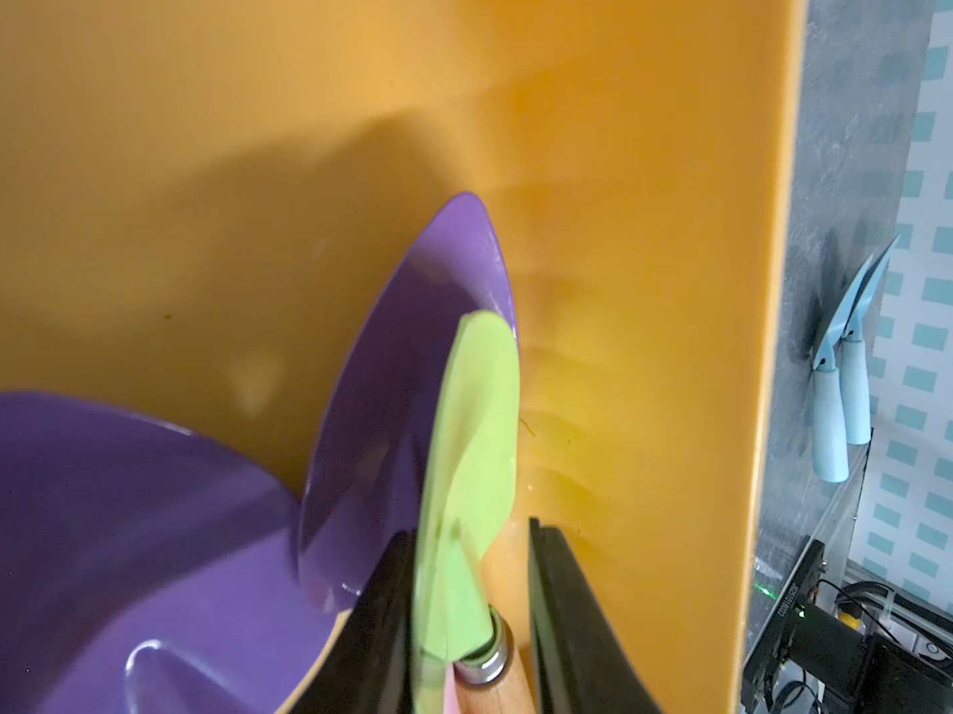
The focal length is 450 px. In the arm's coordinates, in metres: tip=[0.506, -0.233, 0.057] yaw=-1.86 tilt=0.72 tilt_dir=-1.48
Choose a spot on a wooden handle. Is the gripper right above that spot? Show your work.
Wooden handle: pixel (506, 691)
Where the gripper would land: (402, 494)
Gap right in the image: about 0.024 m
Gap up in the image: about -0.065 m
Image right, in the arm's axes = (cos(yaw), sin(yaw)) = (cos(-1.86), sin(-1.86)) = (-0.285, -0.958)
Image up, in the arm's axes = (-sin(yaw), cos(yaw)) = (0.958, -0.285)
Move = gap right * image right + gap up * image up = 0.024 * (-0.285, -0.958) + (-0.065) * (0.958, -0.285) = (-0.069, -0.004) m
Goal = tip + move = (0.506, -0.233) + (-0.069, -0.004) = (0.437, -0.237) m
Length of the move = sqrt((-0.069)^2 + (-0.004)^2) = 0.069 m
Lined up (within 0.02 m)? 0.069 >= 0.02, so no
